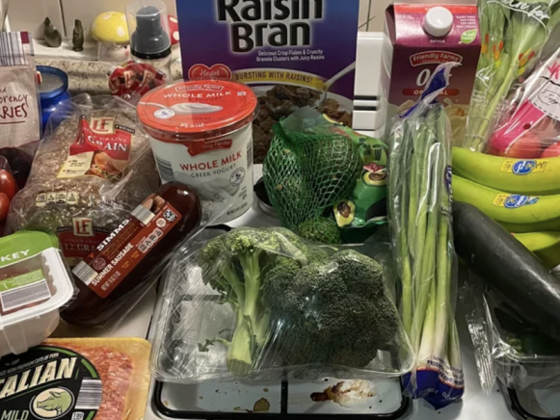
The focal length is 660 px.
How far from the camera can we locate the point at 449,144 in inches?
29.0

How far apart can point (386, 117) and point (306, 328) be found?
369 mm

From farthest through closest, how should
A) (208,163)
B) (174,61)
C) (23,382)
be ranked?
(174,61) > (208,163) > (23,382)

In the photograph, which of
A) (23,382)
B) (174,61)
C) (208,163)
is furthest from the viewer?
(174,61)

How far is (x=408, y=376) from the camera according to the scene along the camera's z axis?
61cm

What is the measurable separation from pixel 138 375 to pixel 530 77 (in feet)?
2.33

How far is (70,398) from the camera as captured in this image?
0.61 metres

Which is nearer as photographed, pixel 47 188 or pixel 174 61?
pixel 47 188

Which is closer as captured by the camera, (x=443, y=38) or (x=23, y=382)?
(x=23, y=382)

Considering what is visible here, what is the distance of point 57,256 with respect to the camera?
67 centimetres

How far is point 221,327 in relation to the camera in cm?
67

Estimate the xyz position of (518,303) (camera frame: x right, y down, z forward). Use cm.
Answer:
(22, 9, 61)

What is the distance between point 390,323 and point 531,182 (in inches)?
10.1

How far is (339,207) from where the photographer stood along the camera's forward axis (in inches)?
29.4

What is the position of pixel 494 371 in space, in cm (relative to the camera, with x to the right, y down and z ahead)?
(21, 15, 63)

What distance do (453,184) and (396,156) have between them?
75 mm

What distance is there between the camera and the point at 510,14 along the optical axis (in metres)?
0.97

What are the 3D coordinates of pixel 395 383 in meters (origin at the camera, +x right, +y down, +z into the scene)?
(0.11, 0.17, 0.66)

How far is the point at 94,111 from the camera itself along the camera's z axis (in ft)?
2.91

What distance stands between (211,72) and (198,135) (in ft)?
0.57

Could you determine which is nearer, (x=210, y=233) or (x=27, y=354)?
(x=27, y=354)

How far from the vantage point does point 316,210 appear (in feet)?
2.45

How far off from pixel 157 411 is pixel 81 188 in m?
0.27
